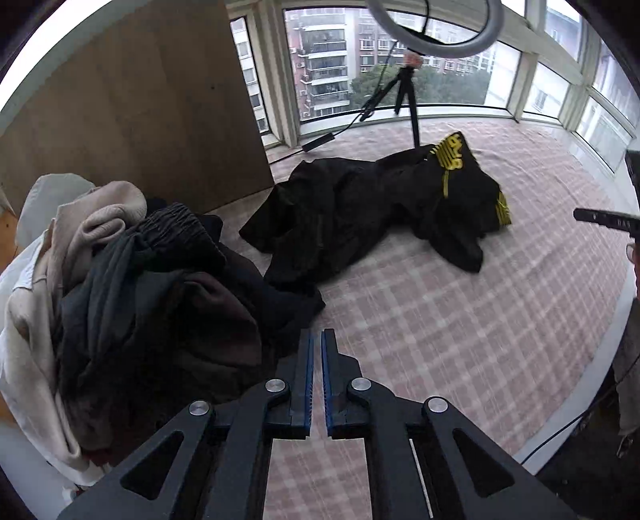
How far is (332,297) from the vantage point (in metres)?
0.319

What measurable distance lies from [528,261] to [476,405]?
0.255 meters

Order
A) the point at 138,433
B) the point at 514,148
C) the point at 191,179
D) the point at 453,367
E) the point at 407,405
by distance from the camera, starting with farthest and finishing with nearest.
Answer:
the point at 514,148
the point at 191,179
the point at 453,367
the point at 138,433
the point at 407,405

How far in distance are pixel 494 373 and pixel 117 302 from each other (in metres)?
0.415

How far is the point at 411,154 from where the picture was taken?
396 millimetres

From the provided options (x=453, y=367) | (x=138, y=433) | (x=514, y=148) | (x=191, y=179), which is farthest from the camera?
(x=514, y=148)

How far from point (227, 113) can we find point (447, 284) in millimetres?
404

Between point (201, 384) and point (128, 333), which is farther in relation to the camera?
point (201, 384)

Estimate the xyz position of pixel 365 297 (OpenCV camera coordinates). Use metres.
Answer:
(0.059, 0.035, 0.315)

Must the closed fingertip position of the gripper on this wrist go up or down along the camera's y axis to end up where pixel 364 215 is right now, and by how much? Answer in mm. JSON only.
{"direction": "up", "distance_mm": 112}

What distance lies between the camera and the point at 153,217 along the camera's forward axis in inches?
7.54

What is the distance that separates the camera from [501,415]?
212mm

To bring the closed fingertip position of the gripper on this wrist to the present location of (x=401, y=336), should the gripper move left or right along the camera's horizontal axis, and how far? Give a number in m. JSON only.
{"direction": "right", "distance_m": 0.102}

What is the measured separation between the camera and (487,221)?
32.7 cm

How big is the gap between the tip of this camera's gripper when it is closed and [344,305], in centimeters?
18.5

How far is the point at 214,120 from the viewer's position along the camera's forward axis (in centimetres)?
29.4

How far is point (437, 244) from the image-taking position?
0.328m

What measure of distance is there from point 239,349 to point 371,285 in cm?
19.0

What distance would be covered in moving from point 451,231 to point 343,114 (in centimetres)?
37.9

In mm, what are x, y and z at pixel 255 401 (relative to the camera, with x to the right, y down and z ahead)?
(-20, 41, 67)

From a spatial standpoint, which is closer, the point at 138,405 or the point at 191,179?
the point at 138,405

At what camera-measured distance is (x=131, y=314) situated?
0.478 ft

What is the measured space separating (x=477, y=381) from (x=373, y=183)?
1.079ft

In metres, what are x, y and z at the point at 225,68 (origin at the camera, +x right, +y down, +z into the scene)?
(-0.133, -0.284, 0.240)

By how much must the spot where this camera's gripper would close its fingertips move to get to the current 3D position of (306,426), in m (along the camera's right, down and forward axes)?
(-0.004, 0.011, -0.068)

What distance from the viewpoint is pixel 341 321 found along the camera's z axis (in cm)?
30.3

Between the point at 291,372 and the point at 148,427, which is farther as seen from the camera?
the point at 148,427
